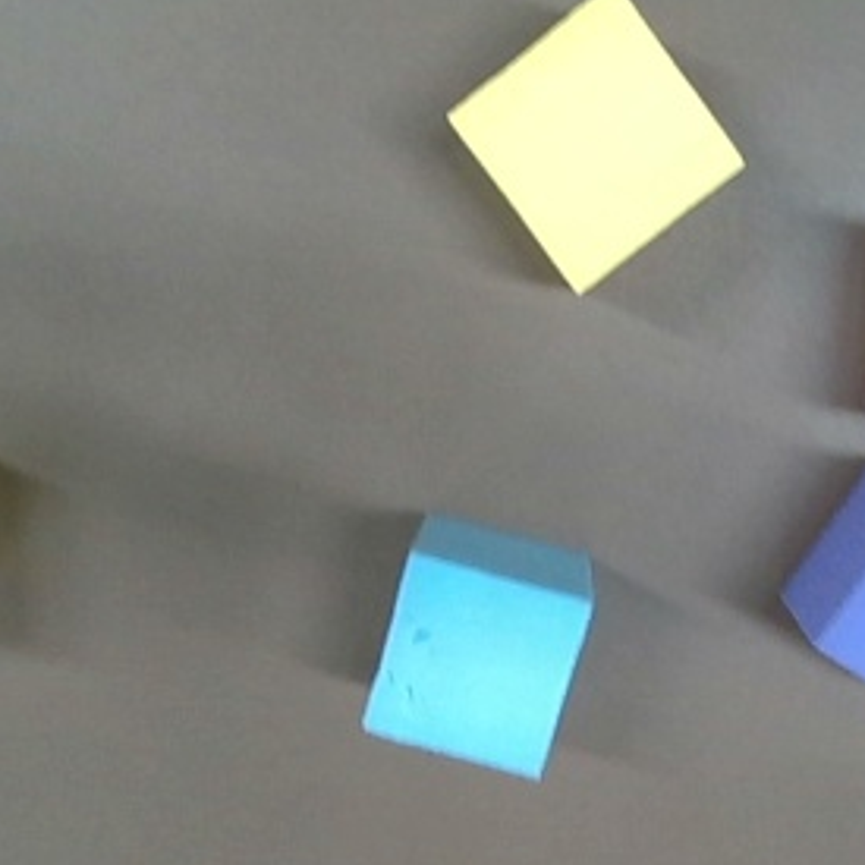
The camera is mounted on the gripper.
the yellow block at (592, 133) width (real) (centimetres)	5.8
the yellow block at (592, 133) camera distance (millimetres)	342
